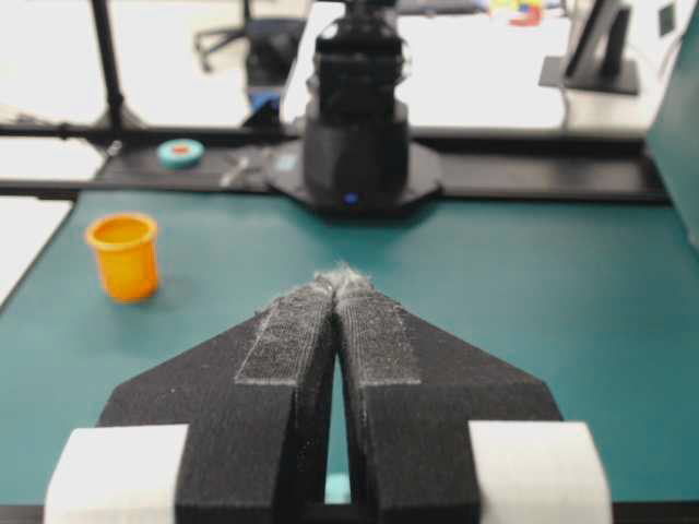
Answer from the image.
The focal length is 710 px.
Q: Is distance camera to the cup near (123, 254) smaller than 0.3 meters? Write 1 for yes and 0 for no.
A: 0
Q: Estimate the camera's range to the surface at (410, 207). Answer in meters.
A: 0.764
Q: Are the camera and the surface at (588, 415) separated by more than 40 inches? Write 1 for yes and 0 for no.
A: 0
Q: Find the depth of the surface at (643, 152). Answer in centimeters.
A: 91.9
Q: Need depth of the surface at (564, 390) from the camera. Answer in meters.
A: 0.541
